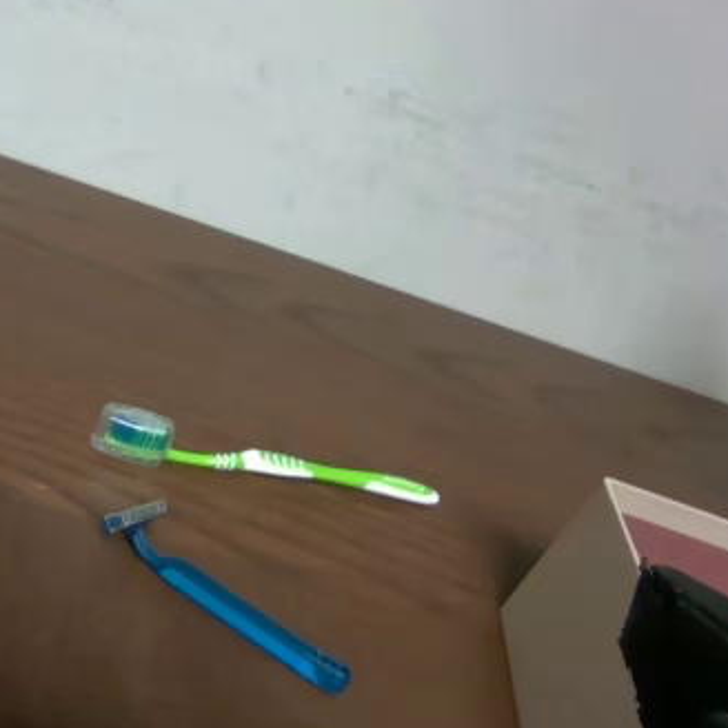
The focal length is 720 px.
Coming at the blue razor at pixel 305,660 from the same side as the green toothbrush at pixel 134,433: is that the right or left in the camera image? -> left
Tapping the green toothbrush at pixel 134,433 on its right edge sends it which way, toward the centre or away from the centre of the image? -> away from the centre
